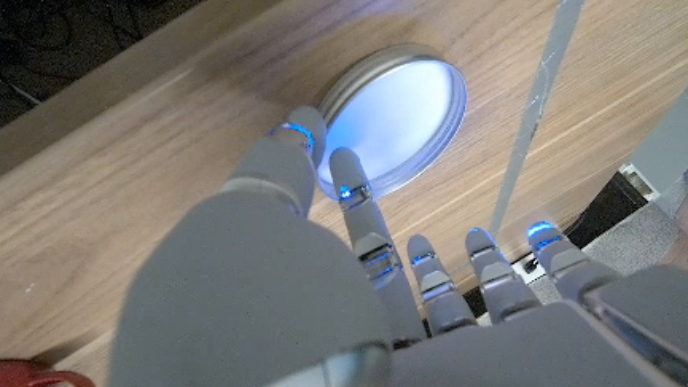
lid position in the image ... column 395, row 104
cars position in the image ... no cars in this image
